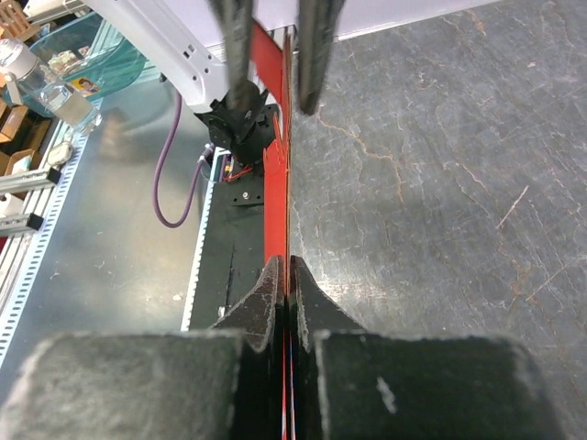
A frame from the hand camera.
What's the depth of point [71, 372] in this frame?
Answer: 32 mm
How much distance separates the camera from point [578, 328]?
Answer: 361 mm
How far is point [83, 47] from me, looking through this camera?
Answer: 948 mm
Please determine how far apart point [317, 33] and point [71, 372] are.
Answer: 94 mm
Guess how far point [557, 28] is from the lens.
Answer: 519 mm
distance camera point [492, 34]
Answer: 554 mm
How far off is point [557, 28] from point [83, 47]?
Answer: 1052 mm
